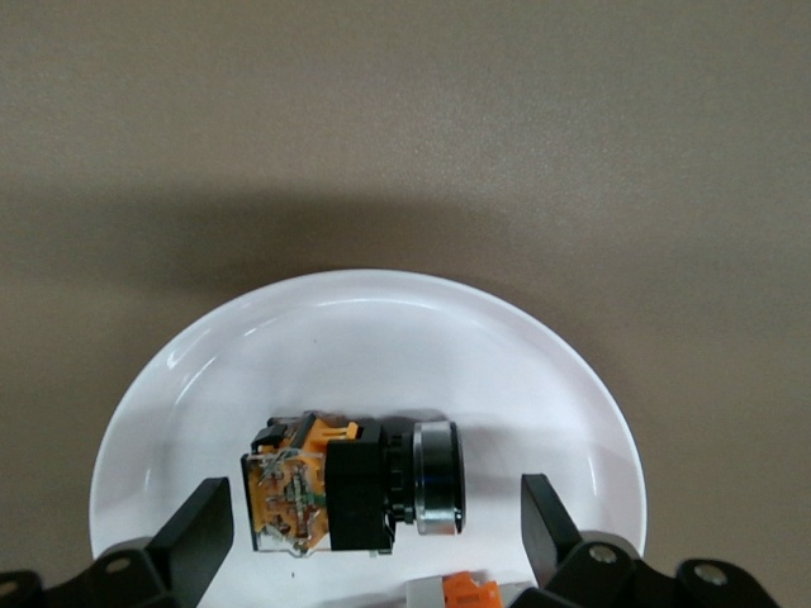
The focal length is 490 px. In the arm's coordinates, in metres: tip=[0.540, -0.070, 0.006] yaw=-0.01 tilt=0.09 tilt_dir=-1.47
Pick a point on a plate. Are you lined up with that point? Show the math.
Plate: pixel (373, 342)
Going straight down, the gripper lands at: (375, 484)
Offset right in the image ≈ 0.000 m
Offset up in the image ≈ 0.046 m
Image right, in the arm's axes = (cos(yaw), sin(yaw)) = (cos(-0.01), sin(-0.01)) = (1.000, -0.010)
Image up, in the arm's axes = (-sin(yaw), cos(yaw)) = (0.010, 1.000)
Move = offset right * image right + offset up * image up = 0.000 * (1.000, -0.010) + 0.046 * (0.010, 1.000) = (0.000, 0.046) m
Goal = tip + move = (0.540, -0.070) + (0.000, 0.046) = (0.540, -0.024) m
Distance to move = sqrt(0.000^2 + 0.046^2) = 0.046 m
Lined up (within 0.02 m)? 0.046 >= 0.02, so no
